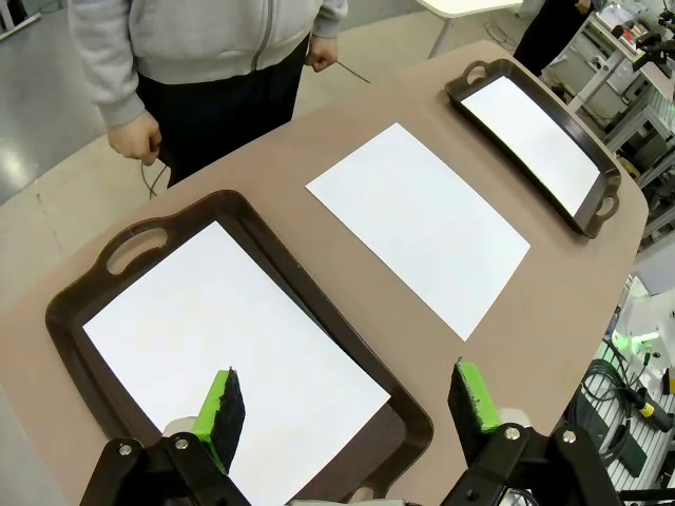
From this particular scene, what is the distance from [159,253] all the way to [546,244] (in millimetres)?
577

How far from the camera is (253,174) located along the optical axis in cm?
49.9

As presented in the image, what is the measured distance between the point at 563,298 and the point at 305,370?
16.50 inches

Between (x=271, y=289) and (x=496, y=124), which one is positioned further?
(x=496, y=124)

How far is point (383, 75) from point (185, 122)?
1.703 metres

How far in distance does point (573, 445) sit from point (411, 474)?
36.3 cm

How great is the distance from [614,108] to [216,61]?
3.427m

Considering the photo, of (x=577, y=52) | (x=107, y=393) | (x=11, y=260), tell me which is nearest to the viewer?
(x=107, y=393)

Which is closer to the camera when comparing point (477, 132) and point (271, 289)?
point (271, 289)

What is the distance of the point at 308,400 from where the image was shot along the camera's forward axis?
0.395 meters

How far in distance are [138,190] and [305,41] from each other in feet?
3.440

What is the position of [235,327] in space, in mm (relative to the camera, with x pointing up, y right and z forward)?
(-78, -113, 411)

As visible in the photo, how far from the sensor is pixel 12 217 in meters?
1.200

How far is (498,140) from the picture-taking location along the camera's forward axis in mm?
608

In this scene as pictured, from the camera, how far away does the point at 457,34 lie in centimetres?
230.7

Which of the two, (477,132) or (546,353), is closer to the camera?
(546,353)

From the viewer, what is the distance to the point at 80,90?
4.925 feet

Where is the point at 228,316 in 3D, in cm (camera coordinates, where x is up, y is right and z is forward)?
(-6.7, -12.2, 41.3)

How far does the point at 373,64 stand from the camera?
6.684ft

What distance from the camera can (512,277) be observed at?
1.718ft

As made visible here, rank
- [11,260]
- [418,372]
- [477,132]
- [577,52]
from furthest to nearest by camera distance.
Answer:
[577,52]
[11,260]
[477,132]
[418,372]

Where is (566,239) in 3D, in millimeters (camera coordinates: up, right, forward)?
(31, 401, 583)

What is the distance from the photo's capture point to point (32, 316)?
35.8cm
